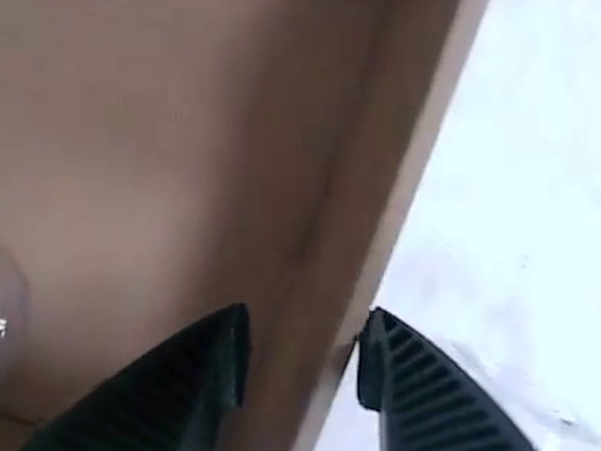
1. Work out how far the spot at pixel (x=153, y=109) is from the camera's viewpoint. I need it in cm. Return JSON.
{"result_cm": 16.2}
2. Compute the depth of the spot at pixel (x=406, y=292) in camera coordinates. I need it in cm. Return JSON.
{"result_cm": 17.8}
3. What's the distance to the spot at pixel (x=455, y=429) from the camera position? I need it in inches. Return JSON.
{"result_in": 3.8}
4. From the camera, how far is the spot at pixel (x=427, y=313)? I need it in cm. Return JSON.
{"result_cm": 18.0}
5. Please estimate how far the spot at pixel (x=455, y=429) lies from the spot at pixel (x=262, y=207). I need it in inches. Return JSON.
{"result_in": 3.4}
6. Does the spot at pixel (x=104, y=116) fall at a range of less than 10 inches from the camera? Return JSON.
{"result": true}
